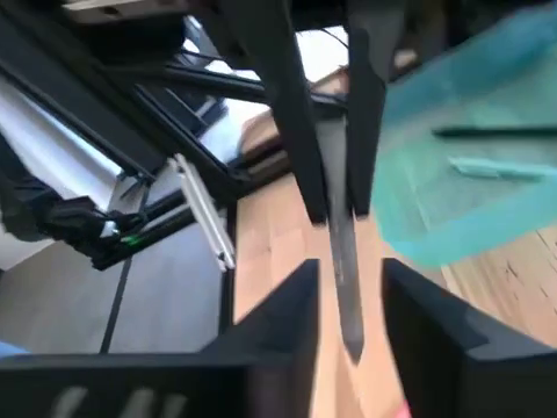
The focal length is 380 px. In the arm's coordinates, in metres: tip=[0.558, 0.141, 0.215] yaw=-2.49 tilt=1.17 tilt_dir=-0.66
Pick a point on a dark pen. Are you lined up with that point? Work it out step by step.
Dark pen: pixel (514, 134)
Where the gripper would land, going straight down: below the picture
Offset right in the picture ~ 0.089 m
Offset up in the picture ~ 0.237 m
Picture right, in the arm's axes = (cos(yaw), sin(yaw)) = (cos(-2.49), sin(-2.49)) = (-0.795, -0.606)
Picture up, in the arm's axes = (-sin(yaw), cos(yaw)) = (0.606, -0.795)
Move = offset right * picture right + offset up * picture up = 0.089 * (-0.795, -0.606) + 0.237 * (0.606, -0.795) = (0.073, -0.242) m
Goal = tip + move = (0.558, 0.141) + (0.073, -0.242) = (0.631, -0.101) m
Distance to move = sqrt(0.073**2 + (-0.242)**2) = 0.253 m
Lined up (within 0.02 m)? 0.253 >= 0.02, so no
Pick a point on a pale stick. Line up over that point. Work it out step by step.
Pale stick: pixel (497, 170)
Where the gripper would land, going straight down: below the picture
Offset right in the picture ~ 0.062 m
Offset up in the picture ~ 0.204 m
Picture right, in the arm's axes = (cos(yaw), sin(yaw)) = (cos(-2.49), sin(-2.49)) = (-0.795, -0.606)
Picture up, in the arm's axes = (-sin(yaw), cos(yaw)) = (0.606, -0.795)
Move = offset right * picture right + offset up * picture up = 0.062 * (-0.795, -0.606) + 0.204 * (0.606, -0.795) = (0.074, -0.200) m
Goal = tip + move = (0.558, 0.141) + (0.074, -0.200) = (0.632, -0.059) m
Distance to move = sqrt(0.074**2 + (-0.200)**2) = 0.213 m
Lined up to begin with (within 0.02 m)? 0.213 >= 0.02, so no
